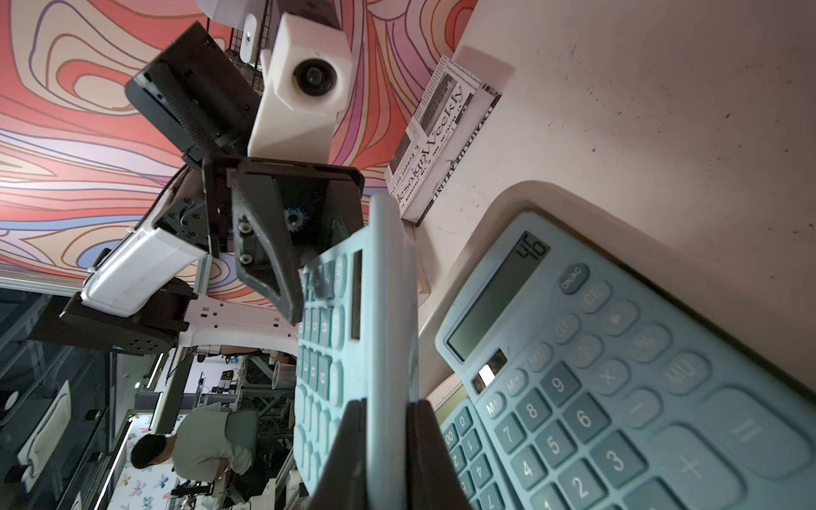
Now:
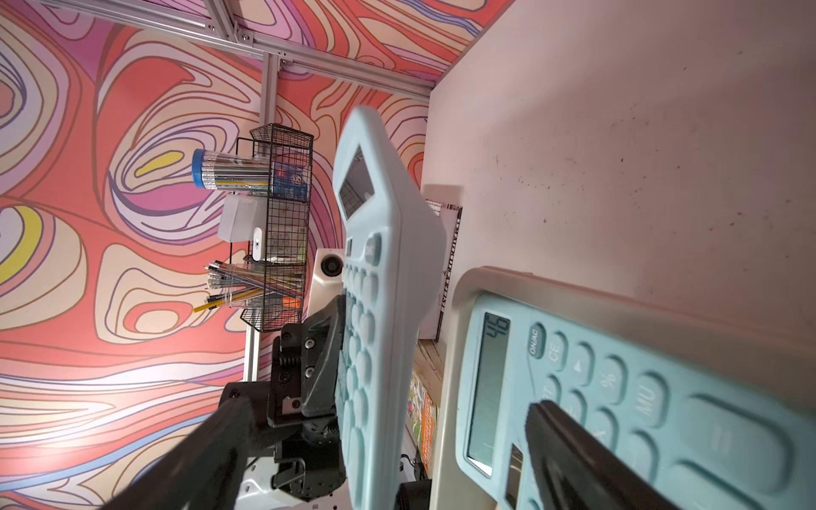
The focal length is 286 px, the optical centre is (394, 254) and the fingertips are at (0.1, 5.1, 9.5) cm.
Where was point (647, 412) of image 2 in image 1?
[677, 382]
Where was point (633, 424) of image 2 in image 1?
[649, 383]
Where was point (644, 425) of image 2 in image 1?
[663, 388]
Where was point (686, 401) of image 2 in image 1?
[726, 388]
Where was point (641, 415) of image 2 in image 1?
[667, 381]
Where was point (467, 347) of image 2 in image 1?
[488, 255]
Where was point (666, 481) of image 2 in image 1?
[658, 431]
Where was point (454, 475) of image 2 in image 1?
[425, 350]
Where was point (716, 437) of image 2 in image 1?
[743, 426]
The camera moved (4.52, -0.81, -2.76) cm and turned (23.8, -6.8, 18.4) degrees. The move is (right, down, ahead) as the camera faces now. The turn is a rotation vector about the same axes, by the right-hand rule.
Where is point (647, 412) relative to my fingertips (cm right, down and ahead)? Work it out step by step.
Same point in image 1: (677, 382)
Lens distortion: small
Corrected for the turn = (677, 382) rotated by (-23.8, 6.8, -18.4) degrees = (917, 439)
Shift in x = 917 − 647 = 270 px
Pixels from centre = 917 − 394 = 523 px
Depth = (focal length × move right − pixels from centre × move ahead) / shift = (286 × 4.52 − 523 × (-2.76)) / 270 = (1292.72 − (-1443.48)) / 270 = 2736.2 / 270 = 10.1 cm
Right of the camera ≈ 9.0 cm
Down from the camera ≈ 5.2 cm
From the fingertips = (right, down, depth) − fingertips = (9.0, 5.2, 10.1) − (0.1, 5.1, 9.5) = (8.9, 0.1, 0.6) cm
If I closed now, would that point be between the fingertips? no
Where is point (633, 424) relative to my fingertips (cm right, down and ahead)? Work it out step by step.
Same point in image 1: (649, 383)
Lens distortion: small
Corrected for the turn = (649, 383) rotated by (-23.8, 6.8, -18.4) degrees = (876, 453)
Shift in x = 876 − 633 = 243 px
Pixels from centre = 876 − 394 = 482 px
Depth = (focal length × move right − pixels from centre × move ahead) / shift = (286 × 4.52 − 482 × (-2.76)) / 243 = (1292.72 − (-1330.32)) / 243 = 2623.04 / 243 = 10.8 cm
Right of the camera ≈ 9.1 cm
Down from the camera ≈ 6.0 cm
From the fingertips = (right, down, depth) − fingertips = (9.1, 6.0, 10.8) − (0.1, 5.1, 9.5) = (9.0, 0.9, 1.3) cm
If I closed now, would that point be between the fingertips? no
